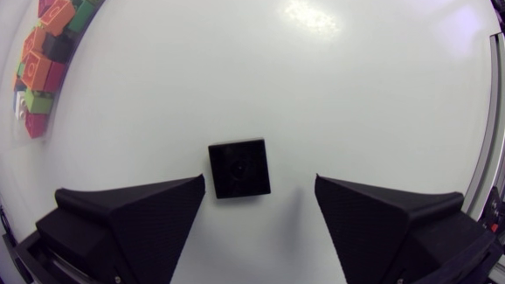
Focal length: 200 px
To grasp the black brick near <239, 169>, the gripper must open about 3.2 centimeters.
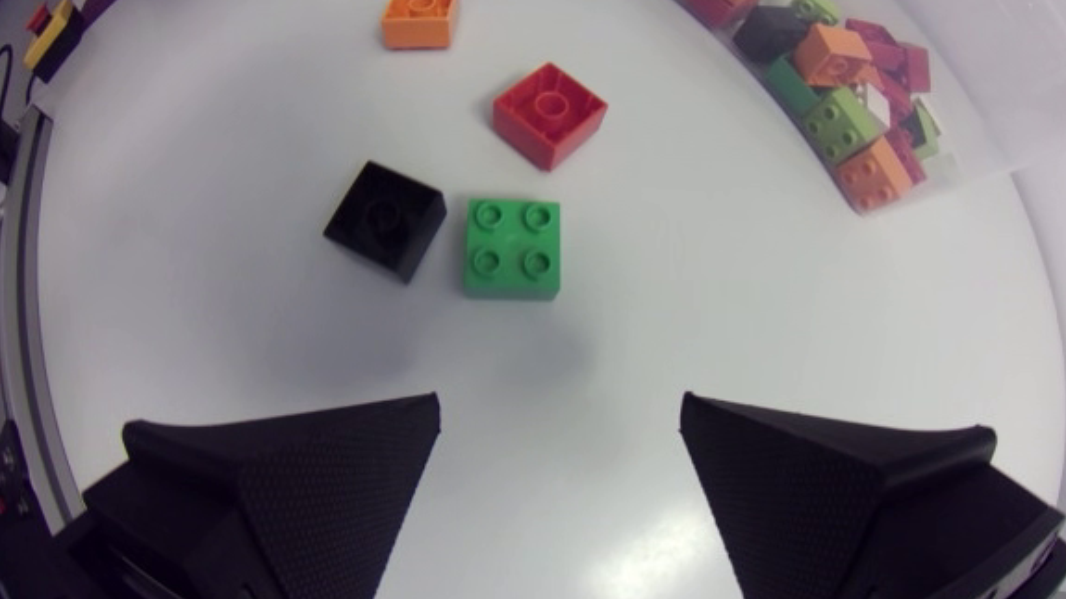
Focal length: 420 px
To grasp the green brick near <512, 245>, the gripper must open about 3.1 centimeters.
